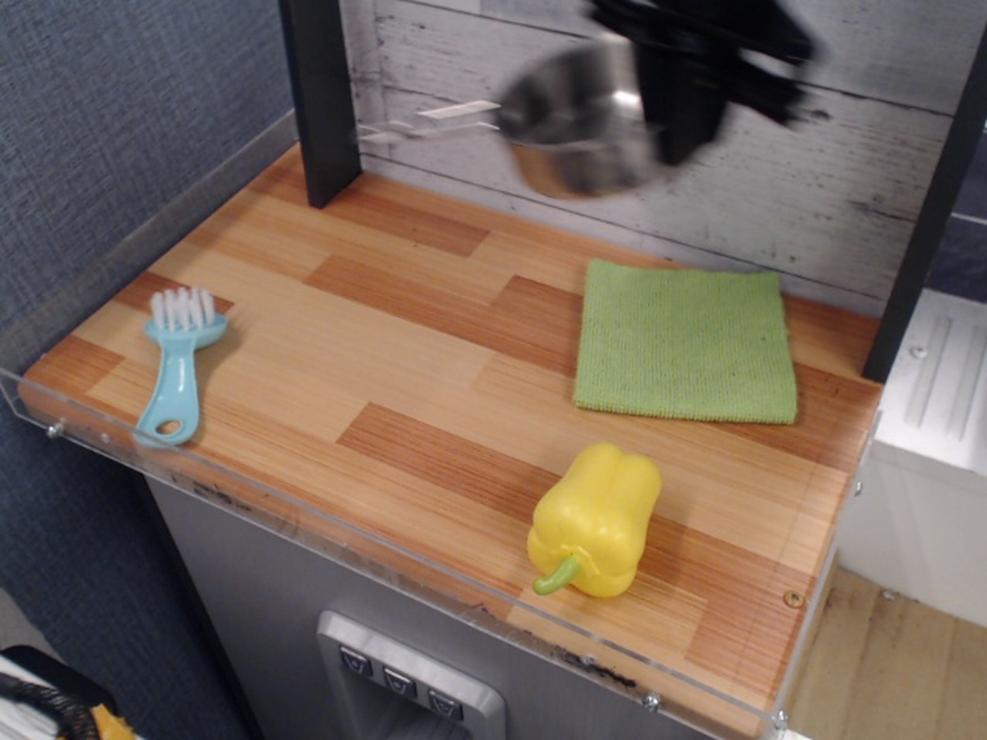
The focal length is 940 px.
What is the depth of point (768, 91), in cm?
32.8
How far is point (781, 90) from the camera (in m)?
0.325
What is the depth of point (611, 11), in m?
0.371
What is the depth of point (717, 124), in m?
0.374
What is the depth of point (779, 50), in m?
0.312
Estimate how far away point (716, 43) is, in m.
0.336
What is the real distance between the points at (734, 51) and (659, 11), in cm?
3.5
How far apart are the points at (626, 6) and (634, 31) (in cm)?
2.1
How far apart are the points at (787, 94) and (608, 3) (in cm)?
8.8
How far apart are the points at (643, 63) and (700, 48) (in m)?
0.022
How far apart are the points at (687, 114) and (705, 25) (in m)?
0.037
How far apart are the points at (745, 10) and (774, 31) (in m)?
0.016
